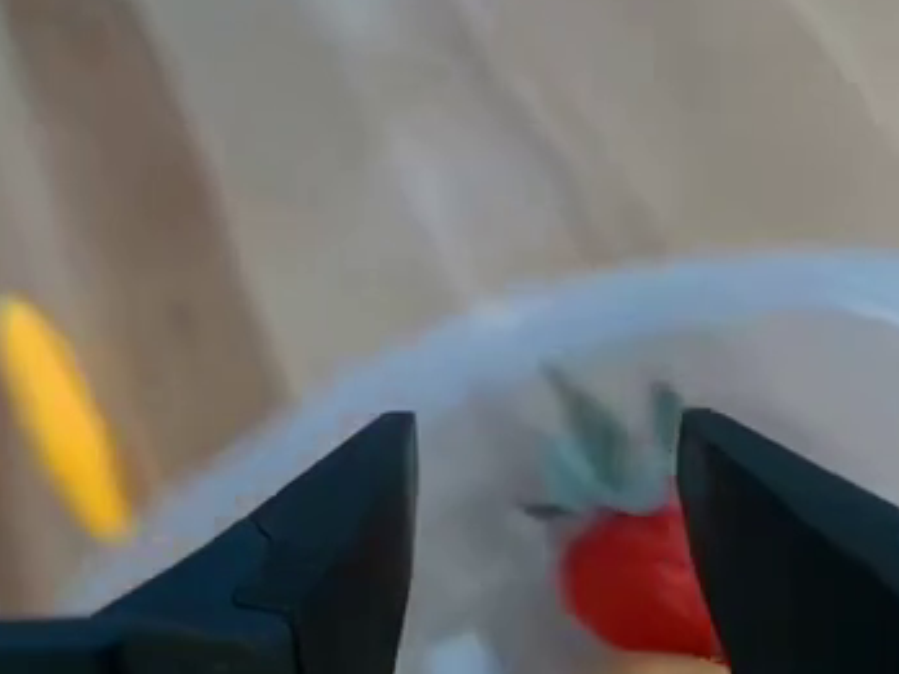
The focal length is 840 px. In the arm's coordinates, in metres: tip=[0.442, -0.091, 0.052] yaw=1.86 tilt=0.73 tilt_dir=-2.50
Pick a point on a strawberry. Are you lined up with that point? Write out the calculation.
Strawberry: at (636, 574)
Going straight down, the gripper lands at: (615, 491)
Error right in the picture ≈ 0.005 m
Error up in the picture ≈ -0.015 m
Picture right, in the arm's axes = (cos(yaw), sin(yaw)) = (cos(1.86), sin(1.86)) = (-0.285, 0.958)
Picture up, in the arm's axes = (-sin(yaw), cos(yaw)) = (-0.958, -0.285)
Move = error right × picture right + error up × picture up = 0.005 × (-0.285, 0.958) + (-0.015) × (-0.958, -0.285) = (0.013, 0.009) m
New position = tip + move = (0.442, -0.091) + (0.013, 0.009) = (0.455, -0.082) m
Distance to move = √(0.013² + 0.009²) = 0.016 m
Lined up (within 0.02 m)? 0.016 < 0.02, so yes
